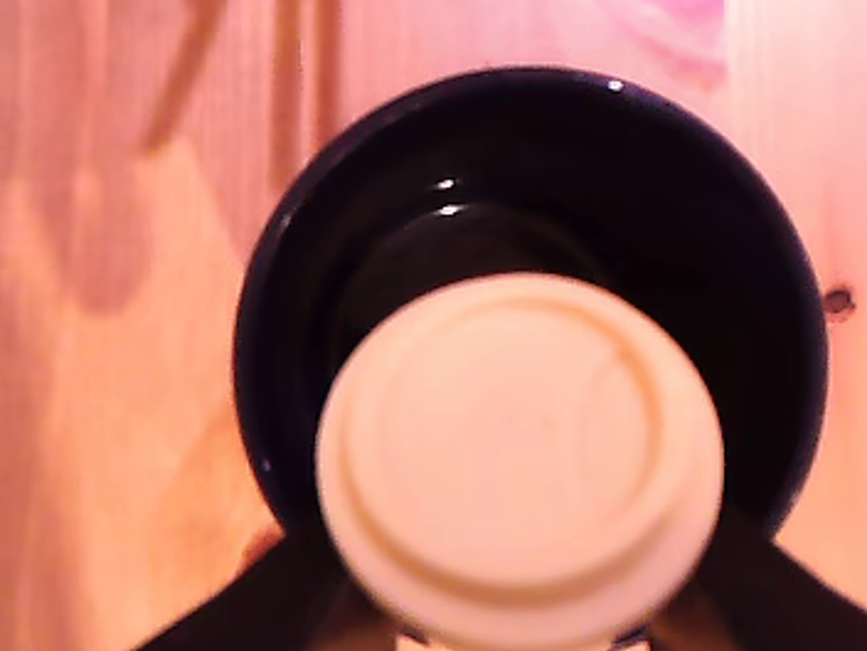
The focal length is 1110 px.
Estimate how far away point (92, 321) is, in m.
0.24
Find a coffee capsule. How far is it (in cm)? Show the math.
Position in the image: (523, 462)
Endpoints: (316, 467), (722, 467)
Size in the image = 722 - 316 = 406 px
Actual size ≈ 3.5 cm
Distance = focal length × actual size / size in the image = 1110 × 3.5 / 406 = 9.6 cm
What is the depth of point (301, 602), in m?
0.09
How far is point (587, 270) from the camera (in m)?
0.21
